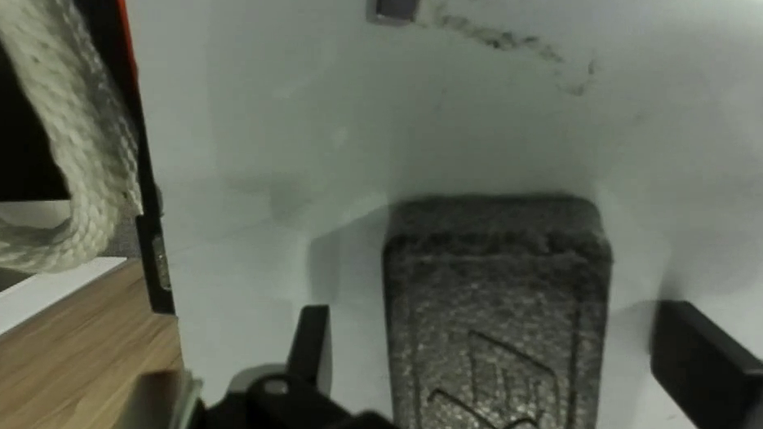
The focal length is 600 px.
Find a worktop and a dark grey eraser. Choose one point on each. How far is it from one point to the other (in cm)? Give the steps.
Worktop: pixel (258, 126), depth ≈ 15.9 cm
Dark grey eraser: pixel (503, 312), depth ≈ 13.5 cm
Offset across the image ≈ 7.7 cm
Depth offset = 15.9 - 13.5 = 2.4 cm
Straight-line distance = sqrt(offset across the image^2 + depth offset^2) = sqrt(7.7^2 + 2.4^2) = 8.1 cm
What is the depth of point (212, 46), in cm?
15.4
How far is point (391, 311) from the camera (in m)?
0.141
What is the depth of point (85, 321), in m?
0.940
